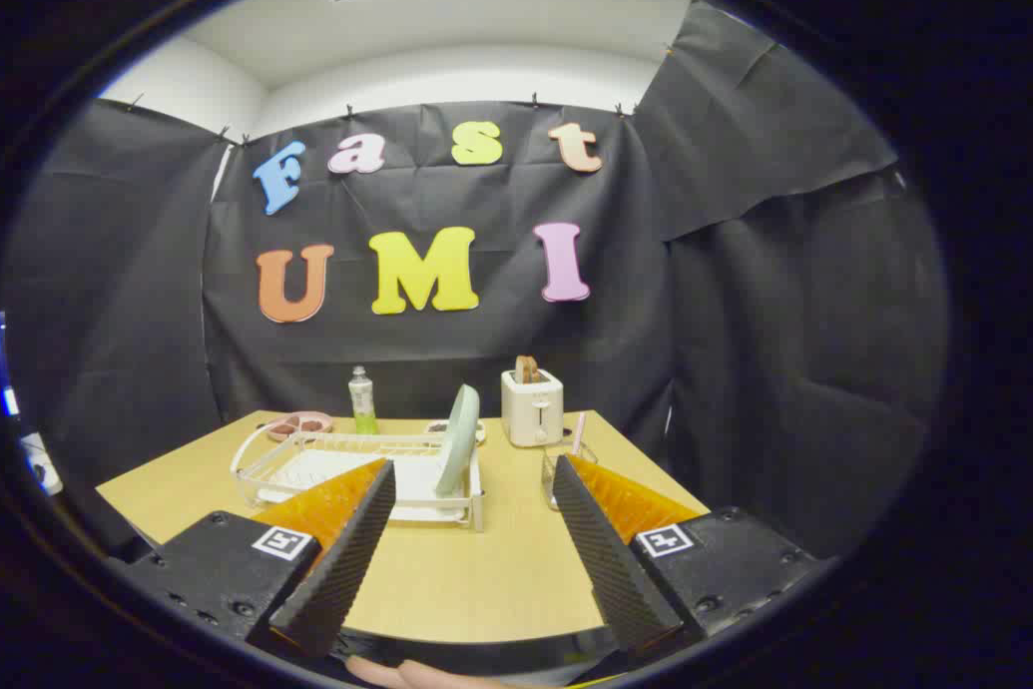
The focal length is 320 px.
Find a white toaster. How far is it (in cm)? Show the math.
Location: (533, 409)
Endpoints: (502, 408), (563, 406)
Size in the image = √((563 - 502)² + (408 - 406)²) = 61 px
Physical size ≈ 13.4 cm
Distance from the camera = focal length × physical size / size in the image = 320 × 13.4 / 61 = 70.3 cm
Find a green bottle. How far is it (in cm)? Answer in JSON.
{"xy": [362, 399], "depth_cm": 75.0}
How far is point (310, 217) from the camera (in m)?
0.937
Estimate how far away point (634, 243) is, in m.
1.000
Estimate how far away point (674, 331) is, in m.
0.969
